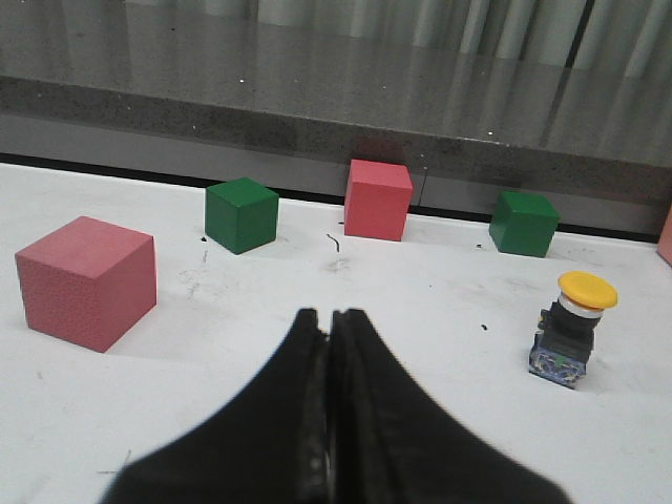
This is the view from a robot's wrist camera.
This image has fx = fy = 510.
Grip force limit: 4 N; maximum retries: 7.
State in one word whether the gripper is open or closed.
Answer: Closed
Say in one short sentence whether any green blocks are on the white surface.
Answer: Yes, there are green blocks on the white surface.
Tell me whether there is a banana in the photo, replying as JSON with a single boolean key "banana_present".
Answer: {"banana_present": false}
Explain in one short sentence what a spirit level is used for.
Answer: A spirit level is used to check whether a surface is perfectly horizontal or vertical.
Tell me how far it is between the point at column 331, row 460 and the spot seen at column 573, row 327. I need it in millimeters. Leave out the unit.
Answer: 305
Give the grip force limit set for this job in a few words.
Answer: 4 N
